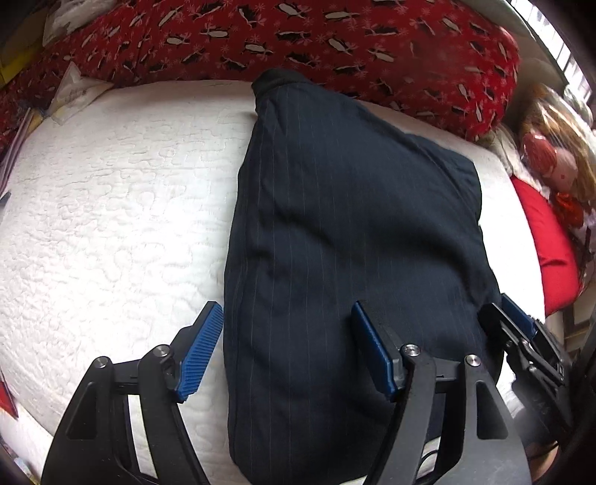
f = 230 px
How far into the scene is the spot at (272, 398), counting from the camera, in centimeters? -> Approximately 9.1 centimeters.
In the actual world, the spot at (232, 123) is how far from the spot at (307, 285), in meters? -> roughly 0.212 meters
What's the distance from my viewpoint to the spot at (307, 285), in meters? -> 0.116 meters or so.
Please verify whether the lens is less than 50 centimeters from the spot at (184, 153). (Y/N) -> Y
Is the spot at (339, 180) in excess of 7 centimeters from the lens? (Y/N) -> Y
